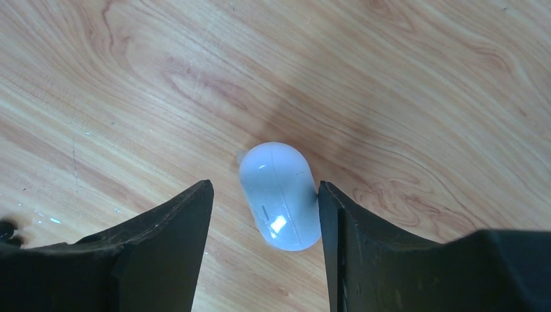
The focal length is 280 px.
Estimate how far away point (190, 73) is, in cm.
15.1
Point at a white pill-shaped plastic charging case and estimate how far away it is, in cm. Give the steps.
Pixel: (276, 179)
Endpoints: (264, 143), (301, 250)
Apparent size = sqrt((301 - 264)^2 + (250 - 143)^2) = 113 px
Actual size ≈ 6.2 cm
Depth = focal length * actual size / apparent size = 280 * 6.2 / 113 = 15.4 cm
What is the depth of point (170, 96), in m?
0.157
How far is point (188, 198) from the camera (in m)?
0.114
